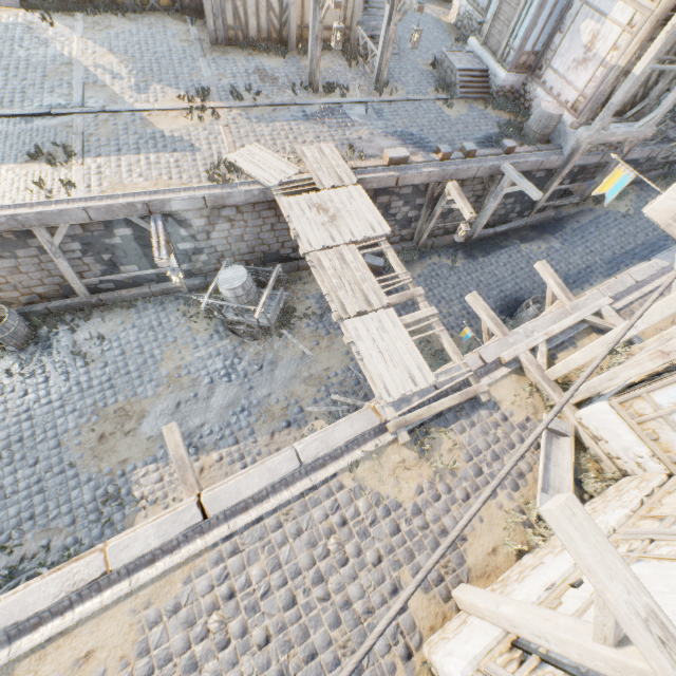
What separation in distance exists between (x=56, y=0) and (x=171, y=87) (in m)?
6.70

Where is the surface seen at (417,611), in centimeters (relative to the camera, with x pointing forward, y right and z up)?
(537, 127, -434)

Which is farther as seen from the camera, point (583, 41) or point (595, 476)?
point (583, 41)

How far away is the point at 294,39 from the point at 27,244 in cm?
1256

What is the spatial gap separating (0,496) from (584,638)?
37.7 ft

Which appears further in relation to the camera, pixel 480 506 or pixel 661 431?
pixel 661 431

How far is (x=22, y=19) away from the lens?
41.0ft

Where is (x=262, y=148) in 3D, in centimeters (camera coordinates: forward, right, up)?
(1039, -232, 583)

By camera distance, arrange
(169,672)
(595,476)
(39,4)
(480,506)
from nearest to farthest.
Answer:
(480,506) < (169,672) < (595,476) < (39,4)

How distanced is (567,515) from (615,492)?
195 inches

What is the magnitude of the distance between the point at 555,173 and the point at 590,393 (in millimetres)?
10678

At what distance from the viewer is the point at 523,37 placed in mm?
12586

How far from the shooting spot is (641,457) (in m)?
6.23

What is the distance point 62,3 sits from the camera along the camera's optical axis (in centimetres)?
1309

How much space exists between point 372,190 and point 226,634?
11.5m

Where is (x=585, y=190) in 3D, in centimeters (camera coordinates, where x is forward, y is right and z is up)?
(1473, 1080, 642)

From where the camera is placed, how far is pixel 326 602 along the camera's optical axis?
5.27 metres

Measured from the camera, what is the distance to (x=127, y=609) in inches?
193

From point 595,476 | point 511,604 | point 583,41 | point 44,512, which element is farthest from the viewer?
point 583,41

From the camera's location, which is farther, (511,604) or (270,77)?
(270,77)

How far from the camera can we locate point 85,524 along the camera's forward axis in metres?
8.01

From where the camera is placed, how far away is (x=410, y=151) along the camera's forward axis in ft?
38.2

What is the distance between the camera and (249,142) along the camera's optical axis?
10703mm
